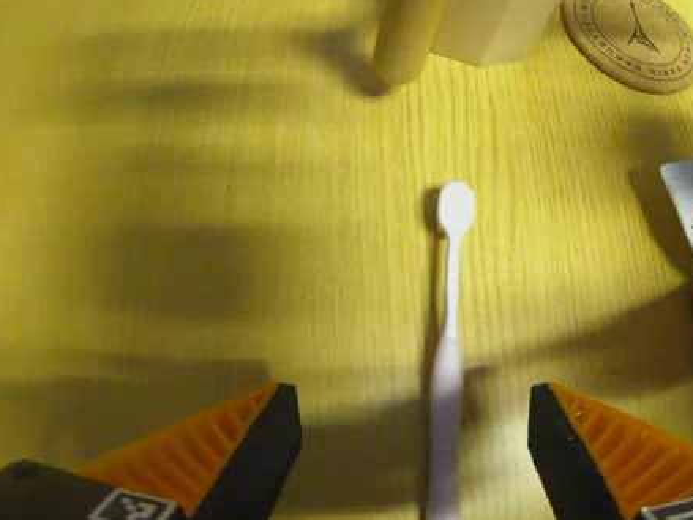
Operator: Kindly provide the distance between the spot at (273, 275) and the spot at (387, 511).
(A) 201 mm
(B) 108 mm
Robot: B
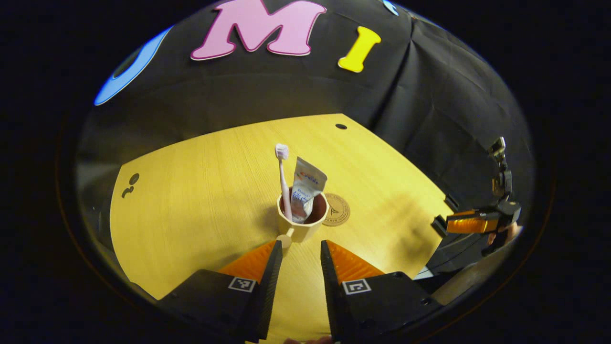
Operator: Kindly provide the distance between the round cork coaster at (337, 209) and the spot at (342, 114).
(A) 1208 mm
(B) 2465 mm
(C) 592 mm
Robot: C
